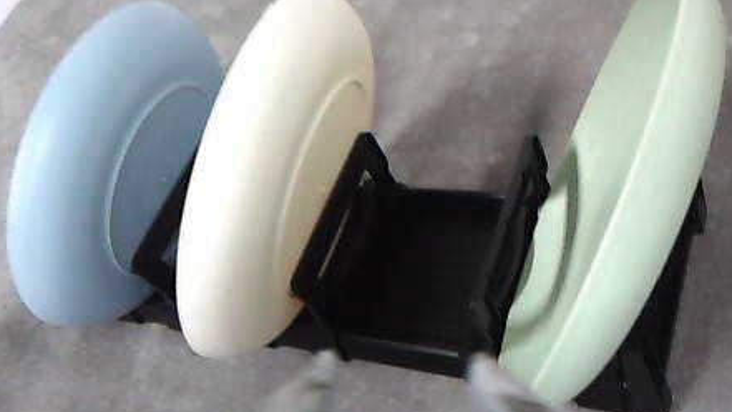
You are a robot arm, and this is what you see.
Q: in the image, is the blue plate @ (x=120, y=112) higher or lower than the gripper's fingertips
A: Higher
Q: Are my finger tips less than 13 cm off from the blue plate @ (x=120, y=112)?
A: No
